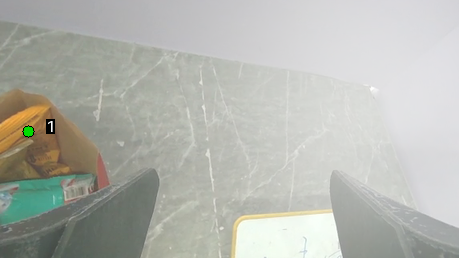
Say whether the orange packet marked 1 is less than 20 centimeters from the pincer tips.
no
